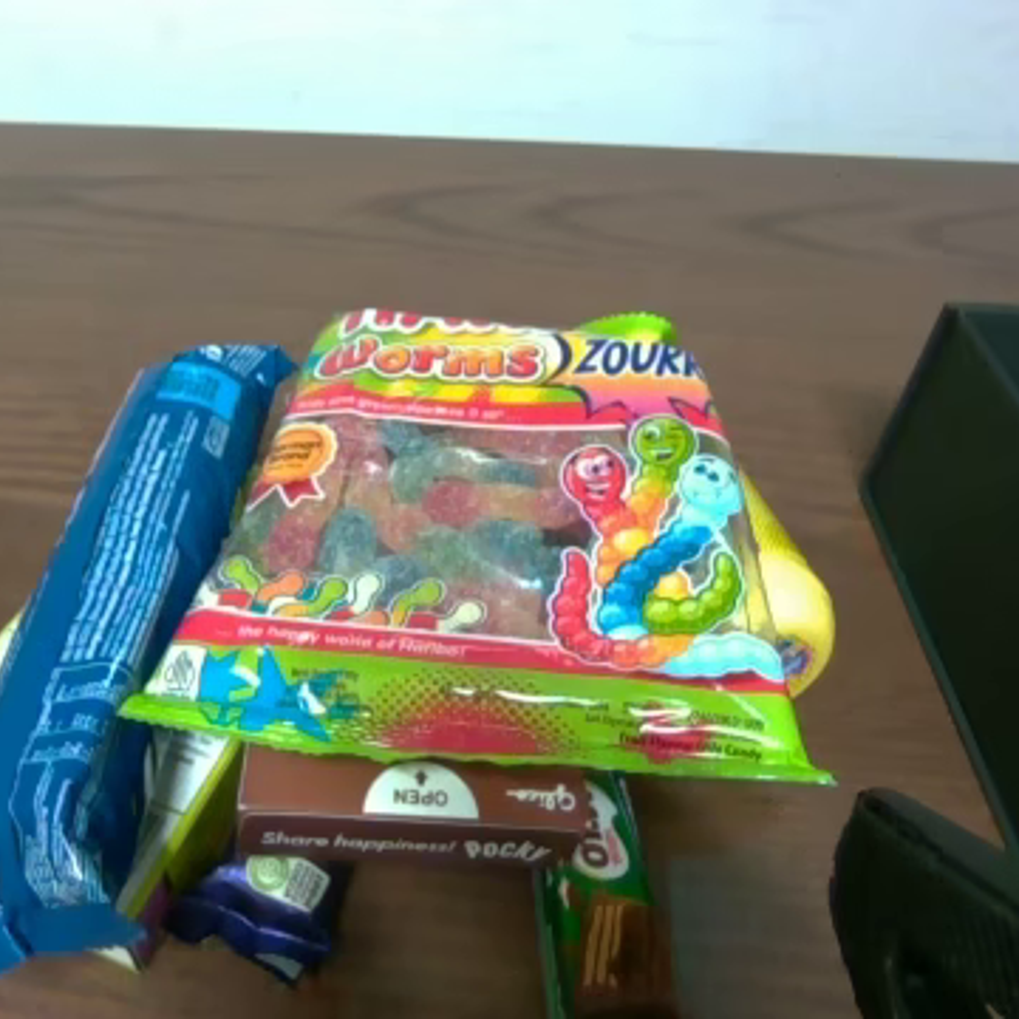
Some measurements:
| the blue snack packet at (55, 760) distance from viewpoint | 18.3 centimetres |
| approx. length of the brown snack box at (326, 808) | 7.4 centimetres |
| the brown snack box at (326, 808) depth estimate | 19.1 centimetres |
